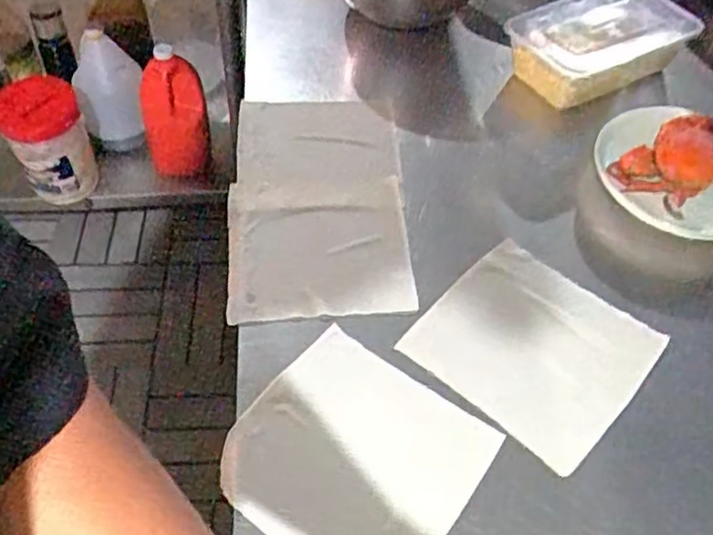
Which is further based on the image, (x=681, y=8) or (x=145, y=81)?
(x=145, y=81)

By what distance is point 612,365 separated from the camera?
71.7 centimetres

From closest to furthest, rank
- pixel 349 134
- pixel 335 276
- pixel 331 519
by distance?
pixel 331 519
pixel 335 276
pixel 349 134

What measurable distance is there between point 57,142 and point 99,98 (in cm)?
16.6

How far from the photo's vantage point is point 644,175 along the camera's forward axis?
0.867 meters

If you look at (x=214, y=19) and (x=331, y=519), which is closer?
(x=331, y=519)

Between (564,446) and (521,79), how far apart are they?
59.1 centimetres

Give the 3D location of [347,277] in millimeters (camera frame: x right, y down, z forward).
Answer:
(-10, 11, 784)

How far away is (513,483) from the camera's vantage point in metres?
0.637

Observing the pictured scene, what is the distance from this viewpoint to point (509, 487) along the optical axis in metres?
0.634

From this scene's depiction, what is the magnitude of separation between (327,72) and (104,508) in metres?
0.872

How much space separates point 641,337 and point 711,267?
0.162 meters

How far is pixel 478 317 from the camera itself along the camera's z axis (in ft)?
2.487

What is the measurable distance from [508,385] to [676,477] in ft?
0.556

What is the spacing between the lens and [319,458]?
645 millimetres

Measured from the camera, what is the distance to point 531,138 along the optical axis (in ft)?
3.125

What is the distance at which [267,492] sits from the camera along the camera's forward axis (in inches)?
24.32

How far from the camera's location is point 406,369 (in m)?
0.713

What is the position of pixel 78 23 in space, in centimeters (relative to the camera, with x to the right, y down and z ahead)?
(-67.6, -59.2, 167.3)

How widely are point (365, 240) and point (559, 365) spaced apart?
261mm

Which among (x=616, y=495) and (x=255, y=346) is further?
(x=255, y=346)

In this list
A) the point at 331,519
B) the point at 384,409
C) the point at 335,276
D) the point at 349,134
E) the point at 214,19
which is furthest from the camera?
the point at 214,19

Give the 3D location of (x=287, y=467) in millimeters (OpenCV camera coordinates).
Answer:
(-64, 184, 636)
